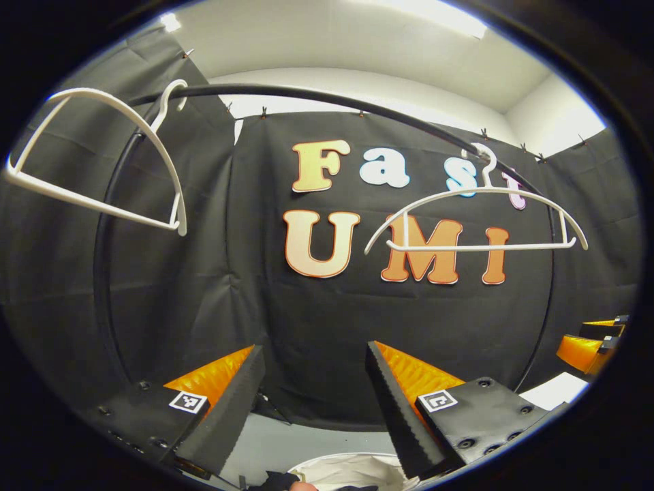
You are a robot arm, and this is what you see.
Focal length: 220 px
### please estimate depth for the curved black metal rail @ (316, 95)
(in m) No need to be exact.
0.21 m

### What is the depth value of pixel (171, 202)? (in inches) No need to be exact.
24 in

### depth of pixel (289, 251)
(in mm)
921 mm

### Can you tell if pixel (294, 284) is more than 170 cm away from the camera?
no

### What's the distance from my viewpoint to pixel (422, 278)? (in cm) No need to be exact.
83 cm

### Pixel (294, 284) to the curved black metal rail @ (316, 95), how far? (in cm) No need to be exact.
82 cm

